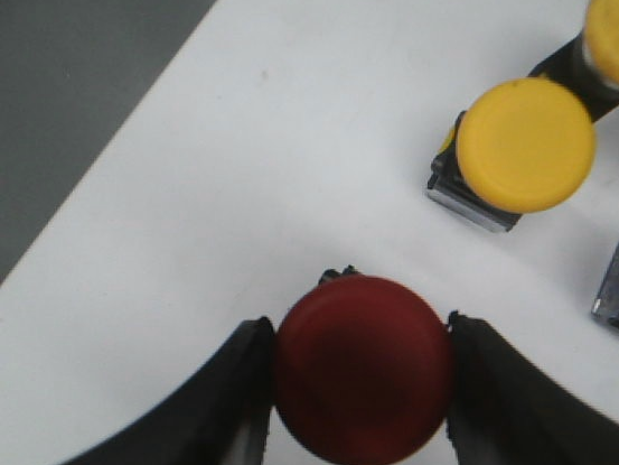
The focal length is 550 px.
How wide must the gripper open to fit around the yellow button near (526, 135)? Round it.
Looks like 4 centimeters.
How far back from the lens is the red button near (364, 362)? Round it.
Somewhere near 11 centimeters.
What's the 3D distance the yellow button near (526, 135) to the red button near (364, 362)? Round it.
8 centimeters
